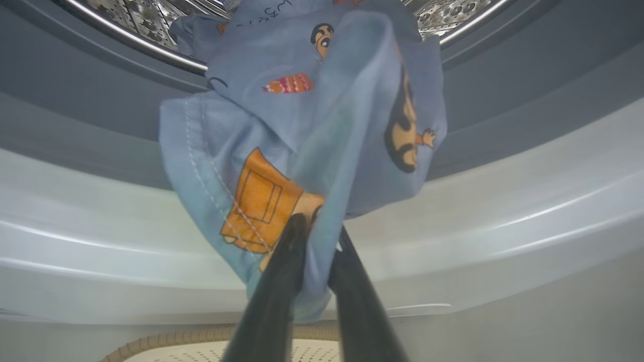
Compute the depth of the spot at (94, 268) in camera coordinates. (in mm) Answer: 147 mm.
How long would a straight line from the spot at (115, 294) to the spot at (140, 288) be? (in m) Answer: 0.026 m.
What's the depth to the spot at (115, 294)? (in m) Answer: 0.175 m.
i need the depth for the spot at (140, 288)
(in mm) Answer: 169 mm.
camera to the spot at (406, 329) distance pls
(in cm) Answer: 38.1 cm.
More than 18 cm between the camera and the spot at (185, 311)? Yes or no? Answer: Yes.
